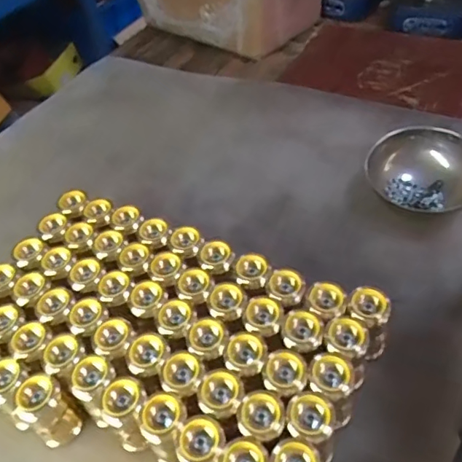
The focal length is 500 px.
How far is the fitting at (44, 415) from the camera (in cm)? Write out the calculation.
Edges: (24, 381), (69, 442)
Physical size ≈ 5.8 cm
Size in pixels = √((69 - 24)² + (442 - 381)²) = 76 px
Distance = focal length × physical size / size in pixels = 500 × 5.8 / 76 = 38.2 cm
